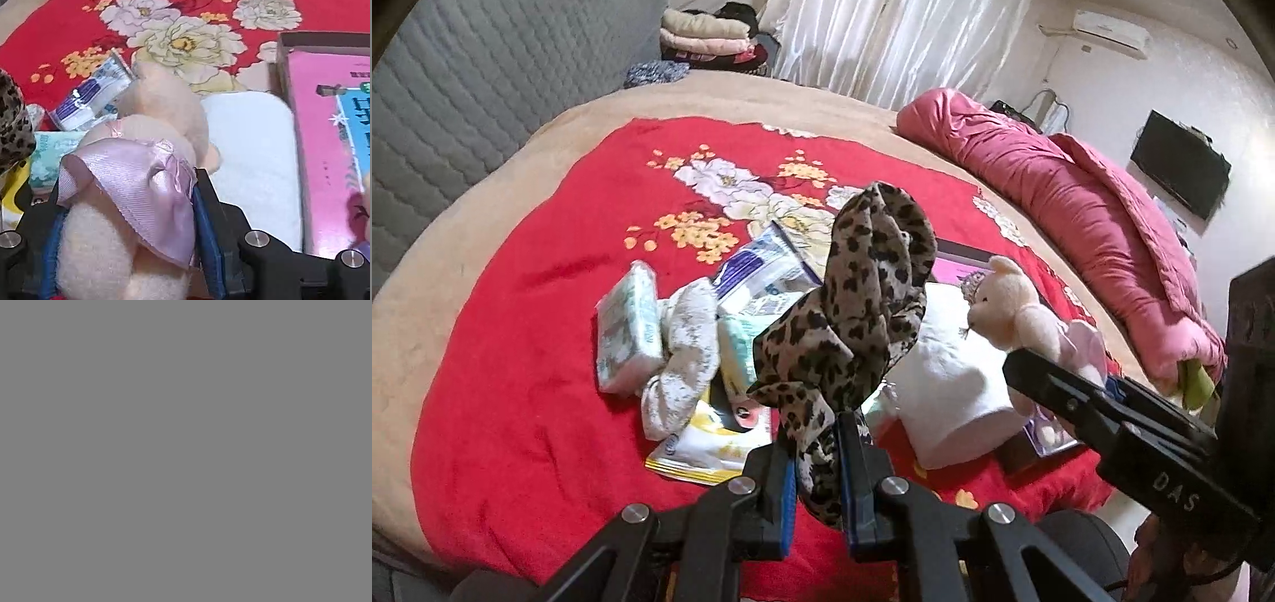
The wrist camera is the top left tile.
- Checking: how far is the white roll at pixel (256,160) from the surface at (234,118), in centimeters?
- 3.8 cm
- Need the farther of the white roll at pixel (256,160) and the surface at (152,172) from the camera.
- the white roll at pixel (256,160)
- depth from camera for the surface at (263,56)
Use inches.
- 14.7 in
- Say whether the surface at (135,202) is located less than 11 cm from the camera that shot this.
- yes
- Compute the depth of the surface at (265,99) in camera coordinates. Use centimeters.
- 22.3 cm
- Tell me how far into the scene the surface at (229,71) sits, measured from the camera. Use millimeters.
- 358 mm
